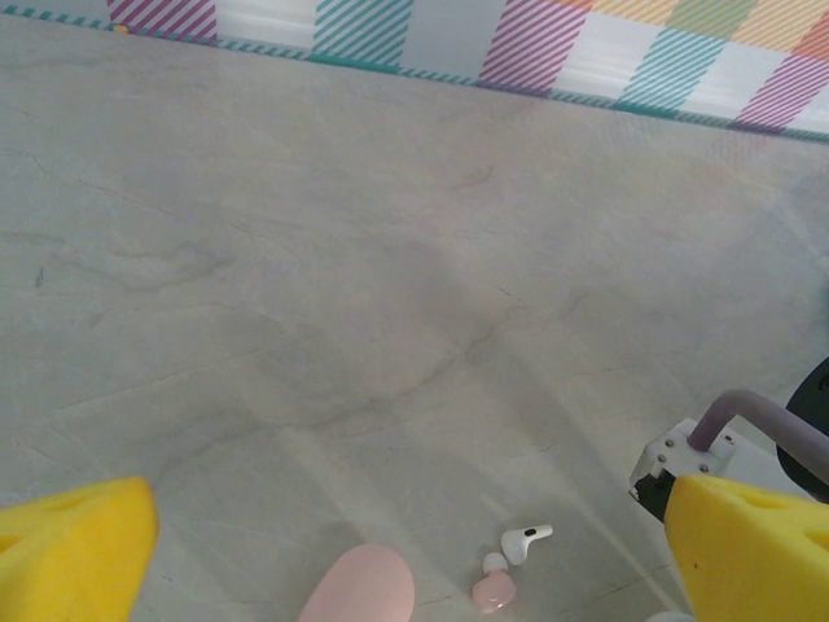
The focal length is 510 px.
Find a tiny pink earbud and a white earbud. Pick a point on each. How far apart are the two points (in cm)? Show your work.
Tiny pink earbud: pixel (494, 592), depth ≈ 24.3 cm
White earbud: pixel (516, 541), depth ≈ 26.0 cm
Offset across the image ≈ 2.3 cm
Depth offset = 26.0 − 24.3 = 1.7 cm
Distance = √(offset across the image² + depth offset²) = √(2.3² + 1.7²) = 2.9 cm
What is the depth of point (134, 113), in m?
0.378
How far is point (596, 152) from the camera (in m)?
0.502
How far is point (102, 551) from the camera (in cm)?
8.0
